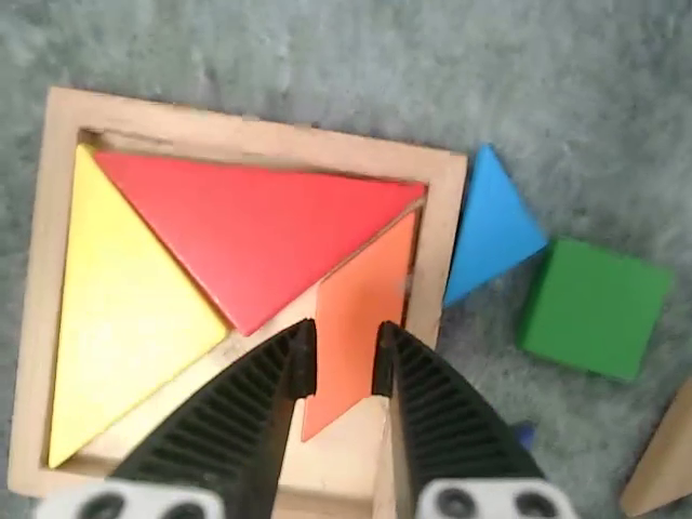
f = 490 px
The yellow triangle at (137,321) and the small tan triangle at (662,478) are 16.6 cm apart.
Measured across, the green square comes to 3.6 cm.
